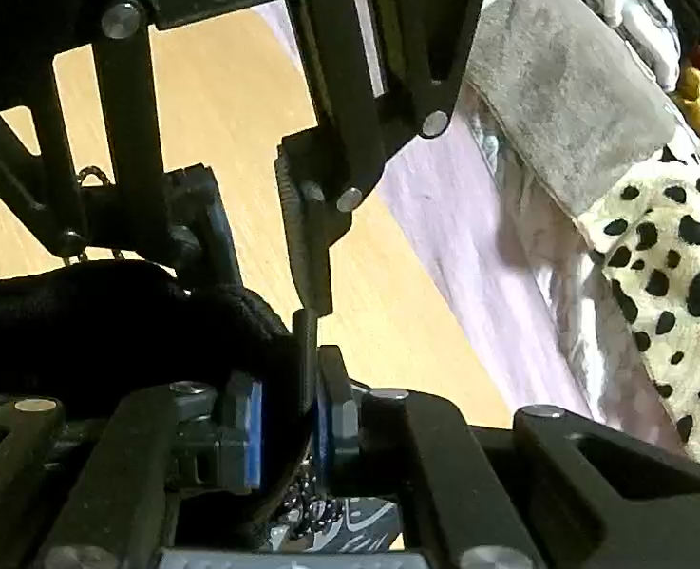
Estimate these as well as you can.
Range to the surface at x=605, y=336? No need to be exact. Spell it out.

five hundred forty-nine millimetres

Looking at this photo, what's the depth of the surface at x=398, y=274? No need to be exact. Spell it out.

four hundred eighty-five millimetres

From the camera, how far is the surface at x=96, y=24? No need to be exact. Spell it out.

one hundred nine millimetres

